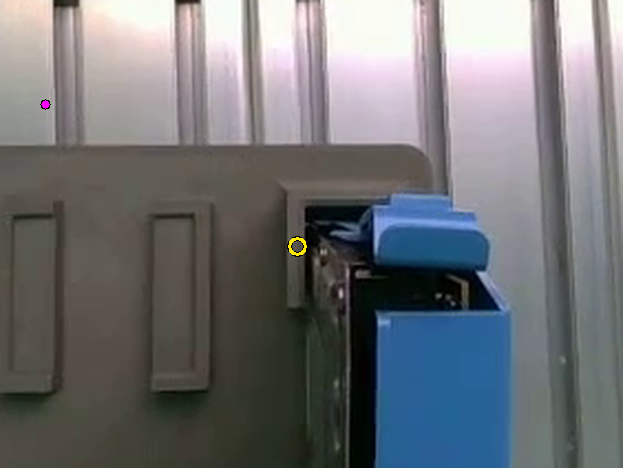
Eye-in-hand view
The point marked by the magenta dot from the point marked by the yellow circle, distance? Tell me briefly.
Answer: About 9.6 cm, straight-line.
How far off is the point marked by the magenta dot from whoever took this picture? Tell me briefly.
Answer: Estimated at 28.5 cm.
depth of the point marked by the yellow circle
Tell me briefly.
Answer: Close to 26.3 cm.
